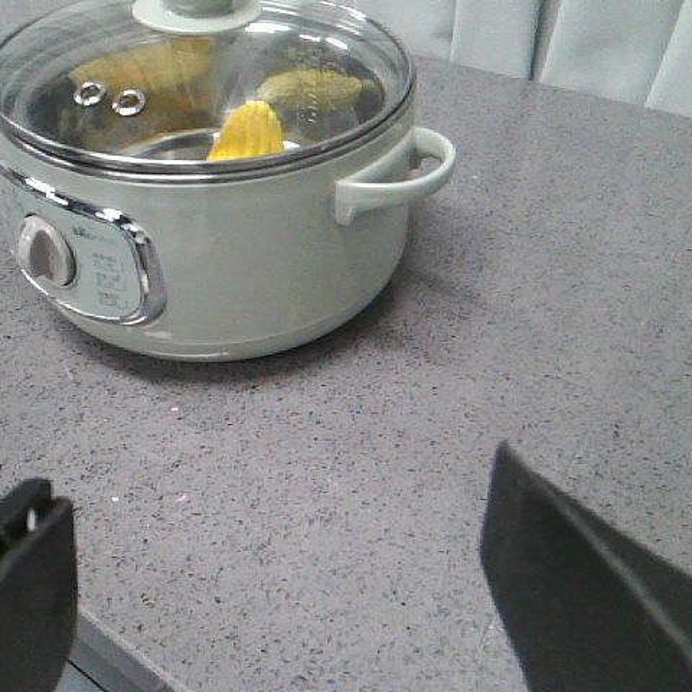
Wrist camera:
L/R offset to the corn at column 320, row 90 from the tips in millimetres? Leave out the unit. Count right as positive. 34
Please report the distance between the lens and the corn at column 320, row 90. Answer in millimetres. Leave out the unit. 475
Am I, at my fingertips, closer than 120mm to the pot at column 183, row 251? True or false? false
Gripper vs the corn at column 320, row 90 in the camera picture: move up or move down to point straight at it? up
